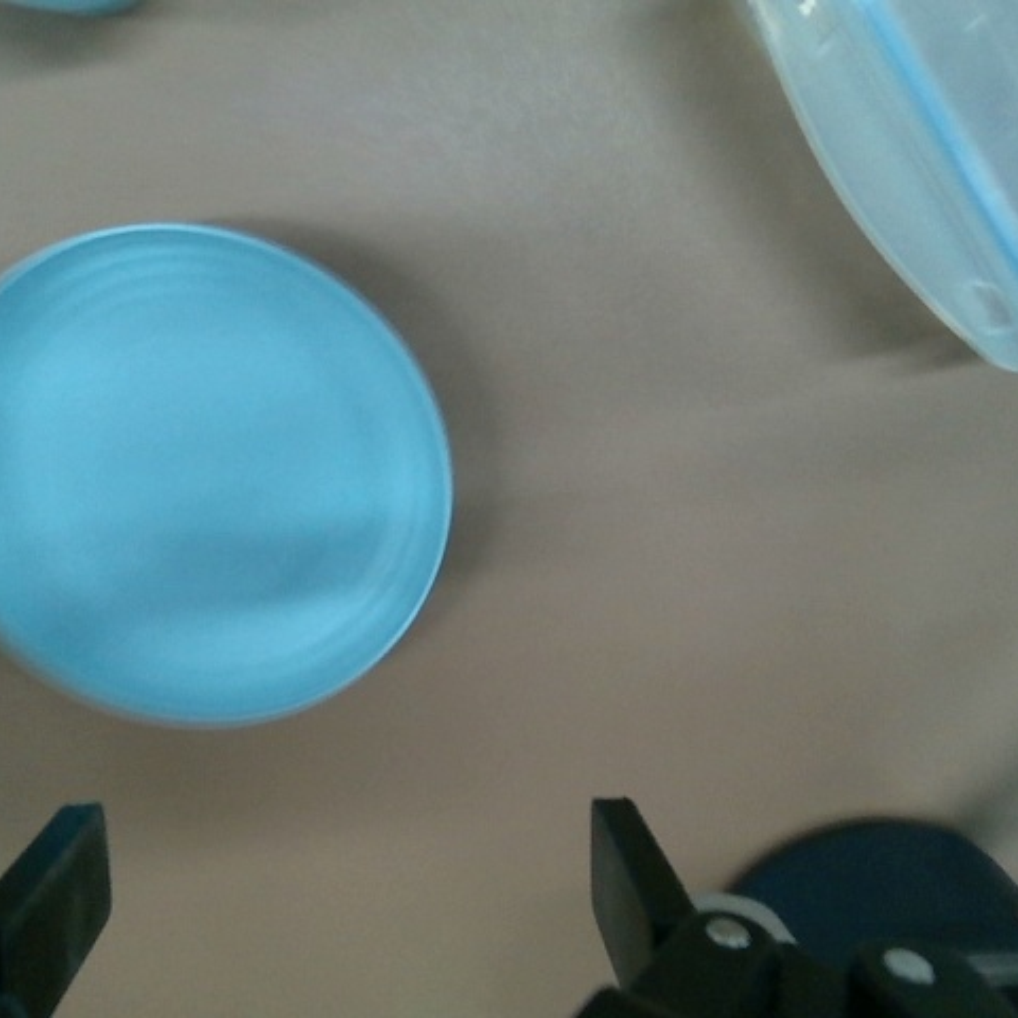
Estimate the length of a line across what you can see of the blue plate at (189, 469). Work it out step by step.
Physical size ≈ 20.9 cm
Edge pixels: (183, 225), (183, 724)
Apparent size = 724 − 225 = 499 px
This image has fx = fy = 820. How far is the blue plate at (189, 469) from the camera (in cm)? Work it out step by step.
Depth = focal length × physical size ÷ apparent size = 820 × 20.9 ÷ 499 = 34.3 cm
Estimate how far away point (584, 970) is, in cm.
43.5
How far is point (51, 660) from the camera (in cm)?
35.0
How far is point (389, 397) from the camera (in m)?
0.317
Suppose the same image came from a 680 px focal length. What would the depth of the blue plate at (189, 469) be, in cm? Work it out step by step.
Depth = focal length × physical size ÷ apparent size = 680 × 20.9 ÷ 499 = 28.5 cm
